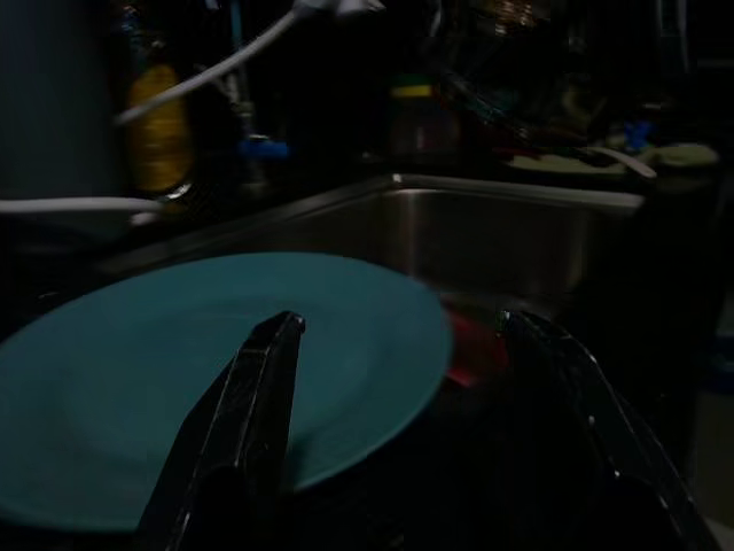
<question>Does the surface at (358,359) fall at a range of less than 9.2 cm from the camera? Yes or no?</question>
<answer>no</answer>
